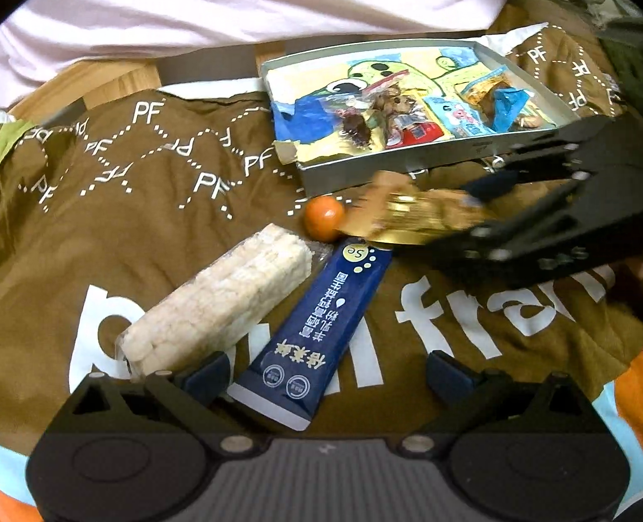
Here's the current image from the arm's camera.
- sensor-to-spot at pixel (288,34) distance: 35 centimetres.
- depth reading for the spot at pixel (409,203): 18 centimetres.
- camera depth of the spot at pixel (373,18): 35 centimetres.
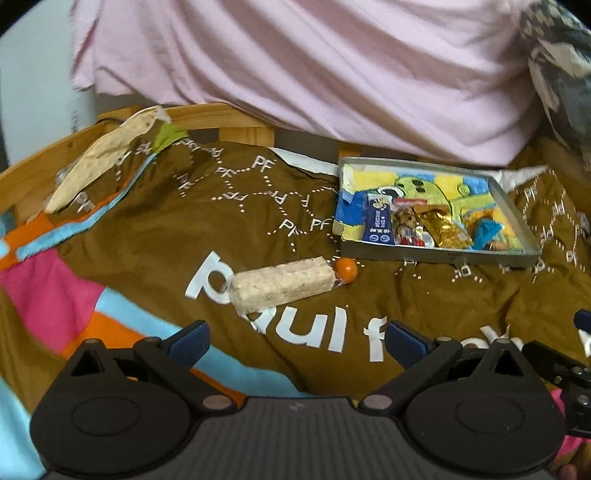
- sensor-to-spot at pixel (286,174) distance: 47 centimetres.
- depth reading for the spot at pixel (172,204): 35 centimetres.
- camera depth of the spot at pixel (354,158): 52 centimetres.
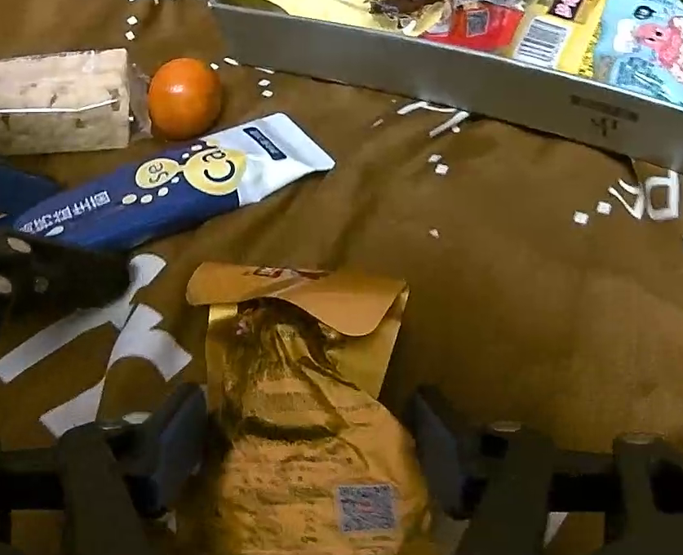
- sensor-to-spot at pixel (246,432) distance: 13 centimetres.
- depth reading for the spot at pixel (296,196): 21 centimetres.
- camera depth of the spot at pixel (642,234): 19 centimetres.
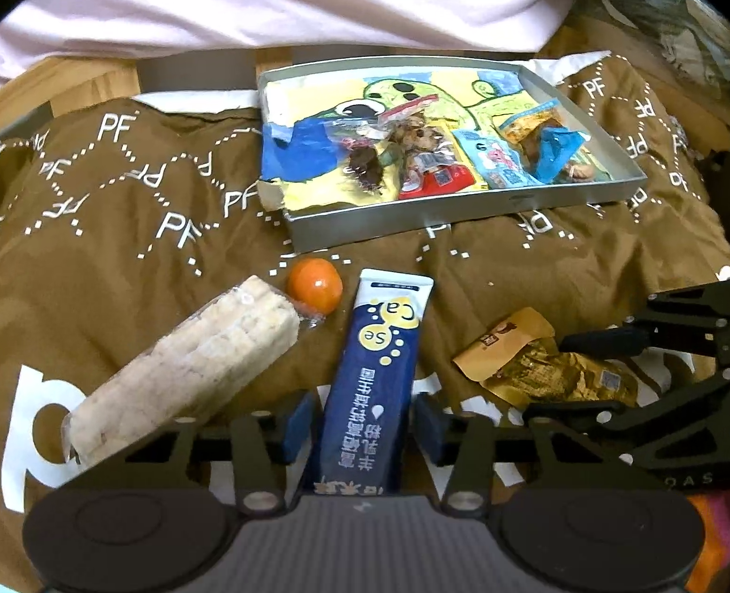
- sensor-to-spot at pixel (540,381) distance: 16 centimetres.
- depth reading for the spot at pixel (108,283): 17 centimetres.
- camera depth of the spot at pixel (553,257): 24 centimetres.
